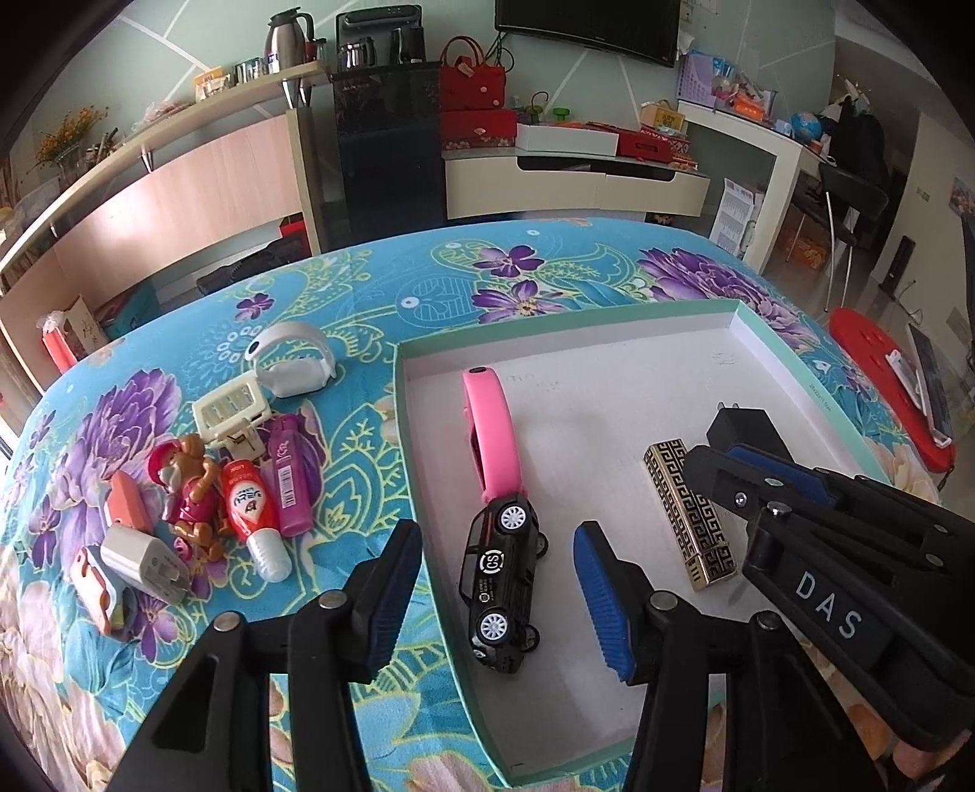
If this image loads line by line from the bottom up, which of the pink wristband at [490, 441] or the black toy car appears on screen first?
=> the black toy car
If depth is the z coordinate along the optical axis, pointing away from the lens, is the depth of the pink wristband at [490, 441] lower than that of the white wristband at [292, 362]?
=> yes
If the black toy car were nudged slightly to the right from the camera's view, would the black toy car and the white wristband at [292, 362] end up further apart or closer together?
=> further apart
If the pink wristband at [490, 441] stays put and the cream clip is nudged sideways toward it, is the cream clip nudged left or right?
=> right
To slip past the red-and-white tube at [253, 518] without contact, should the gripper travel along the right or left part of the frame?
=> right
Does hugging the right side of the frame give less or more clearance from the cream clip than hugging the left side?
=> more
